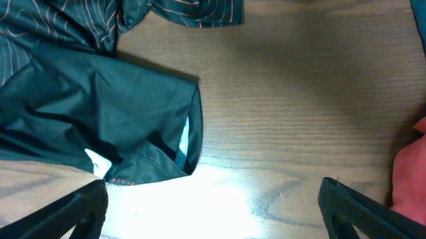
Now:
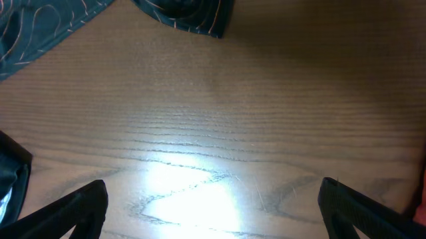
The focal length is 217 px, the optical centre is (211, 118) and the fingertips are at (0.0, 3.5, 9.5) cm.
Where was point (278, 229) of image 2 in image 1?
[268, 232]
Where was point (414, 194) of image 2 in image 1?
[386, 195]
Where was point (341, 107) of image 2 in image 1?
[317, 120]
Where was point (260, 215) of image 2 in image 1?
[252, 218]
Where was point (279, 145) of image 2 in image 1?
[265, 153]
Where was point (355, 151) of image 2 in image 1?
[332, 158]
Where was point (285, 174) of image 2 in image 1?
[272, 179]
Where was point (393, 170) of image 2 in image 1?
[366, 174]
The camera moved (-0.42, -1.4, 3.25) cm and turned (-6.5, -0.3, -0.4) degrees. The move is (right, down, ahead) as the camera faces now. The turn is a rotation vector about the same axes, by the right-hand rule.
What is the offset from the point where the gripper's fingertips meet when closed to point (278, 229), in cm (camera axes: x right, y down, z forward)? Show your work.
In image 1: (268, 232)
Lens distortion: small
Corrected for the turn = (268, 232) rotated by (6.5, 0.3, 0.4) degrees = (266, 203)
Disparity in y = 203 - 229 = -26 px
Pixels from centre = 203 - 118 = 85 px
Depth = (focal length × move down - pixels from centre × move ahead) / disparity = (217 × (-1.4) - 85 × 3.25) / (-26) = (-303.8 - 276.25) / (-26) = -580.05 / (-26) = 22.3 cm
Right of the camera = (x - centre x) × depth / focal length = (278 - 211) × 22.3 / 217 = 6.9 cm
Down from the camera = (y - centre y) × depth / focal length = (229 - 118) × 22.3 / 217 = 11.4 cm
From the fingertips = (right, down, depth) - fingertips = (6.9, 11.4, 22.3) - (0.0, 3.5, 9.5) = (6.9, 7.9, 12.8) cm
Between the fingers? no
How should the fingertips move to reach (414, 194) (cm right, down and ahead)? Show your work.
In image 1: (386, 195)
Lens distortion: small
Corrected for the turn = (386, 195) rotated by (6.5, 0.3, 0.4) degrees = (382, 170)
Disparity in x = 382 - 414 = -32 px
Pixels from centre = 382 - 211 = 171 px
Depth = (focal length × move right - pixels from centre × move ahead) / disparity = (217 × (-0.42) - 171 × 3.25) / (-32) = (-91.14 - 555.75) / (-32) = -646.89 / (-32) = 20.2 cm
Right of the camera ≈ 19.2 cm
Down from the camera ≈ 7.1 cm
From the fingertips = (right, down, depth) - fingertips = (19.2, 7.1, 20.2) - (0.0, 3.5, 9.5) = (19.2, 3.6, 10.7) cm
Between the fingers? no
